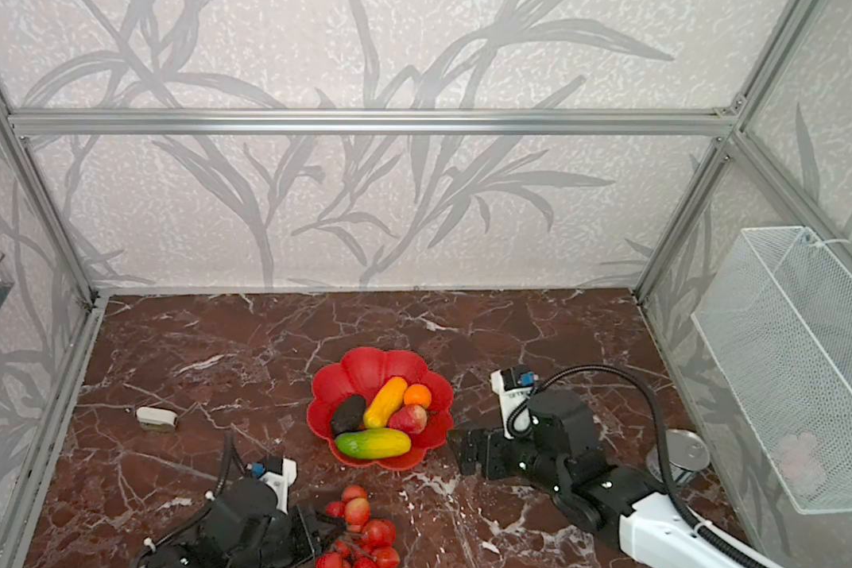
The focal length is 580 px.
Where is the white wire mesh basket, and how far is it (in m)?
(828, 419), 0.792 m
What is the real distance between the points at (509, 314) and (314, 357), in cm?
41.4
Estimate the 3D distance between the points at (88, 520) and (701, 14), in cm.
120.7
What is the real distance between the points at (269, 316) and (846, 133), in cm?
95.4
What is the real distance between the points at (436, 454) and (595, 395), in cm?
33.0
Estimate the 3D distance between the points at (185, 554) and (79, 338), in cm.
72.3
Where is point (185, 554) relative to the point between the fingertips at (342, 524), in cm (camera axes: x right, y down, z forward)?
-17.3, -2.1, -17.3
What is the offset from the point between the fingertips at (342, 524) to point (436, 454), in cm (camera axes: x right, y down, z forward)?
16.2, -6.4, 18.0
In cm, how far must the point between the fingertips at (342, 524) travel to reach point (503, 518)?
28.1
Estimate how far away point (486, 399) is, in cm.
107.6
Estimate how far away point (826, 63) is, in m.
0.819
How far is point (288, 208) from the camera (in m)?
1.126
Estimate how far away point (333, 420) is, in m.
0.983
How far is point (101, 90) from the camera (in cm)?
93.8
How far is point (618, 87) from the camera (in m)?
0.949
